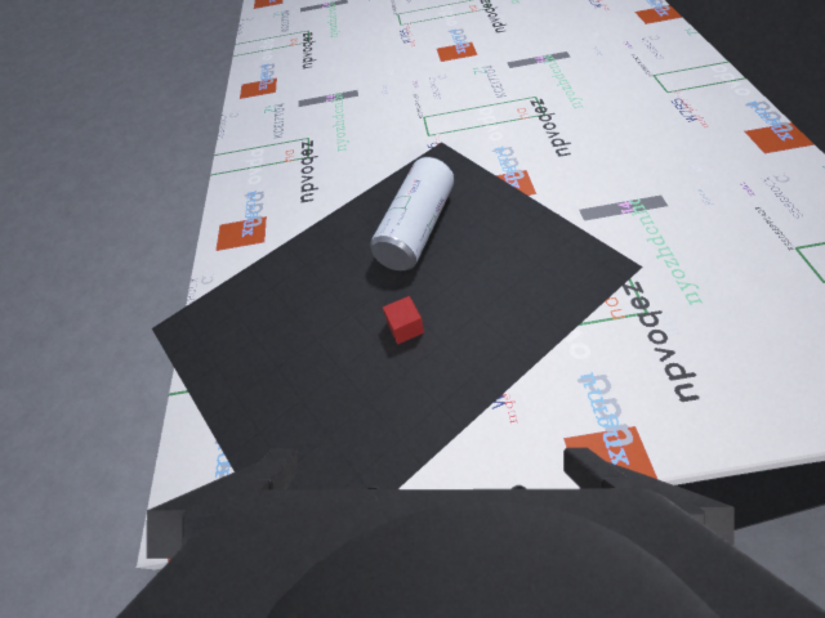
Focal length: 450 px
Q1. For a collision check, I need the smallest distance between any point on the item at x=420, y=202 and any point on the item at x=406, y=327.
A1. about 4.5 cm

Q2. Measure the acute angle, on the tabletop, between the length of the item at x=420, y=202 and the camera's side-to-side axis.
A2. about 69°

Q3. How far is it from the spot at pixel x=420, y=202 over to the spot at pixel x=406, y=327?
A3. about 14.2 cm

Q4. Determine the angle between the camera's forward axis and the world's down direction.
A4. about 34°

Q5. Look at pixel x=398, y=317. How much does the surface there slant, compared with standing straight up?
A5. about 90°

